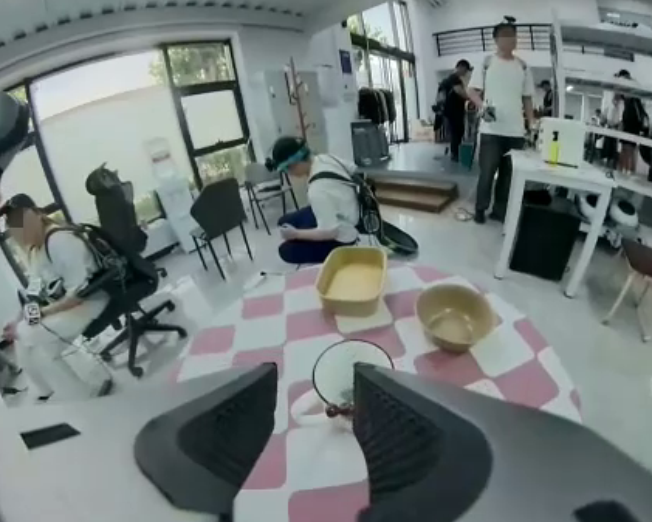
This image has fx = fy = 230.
Going straight from the cup at (335, 369) to the surface at (129, 281) covers 1.36 meters.
Seen from the camera, of the surface at (400, 140) and the cup at (335, 369) the further one is the surface at (400, 140).
Along the camera's viewing axis, the surface at (203, 90) is 2.20 meters out.
The surface at (192, 82) is at a depth of 2.08 meters.
The surface at (400, 140) and the surface at (203, 90) are 4.70 meters apart.
By my estimate, the surface at (129, 281) is 1.04 meters from the camera.
Along the camera's viewing axis, the surface at (290, 388) is 0.29 meters out.
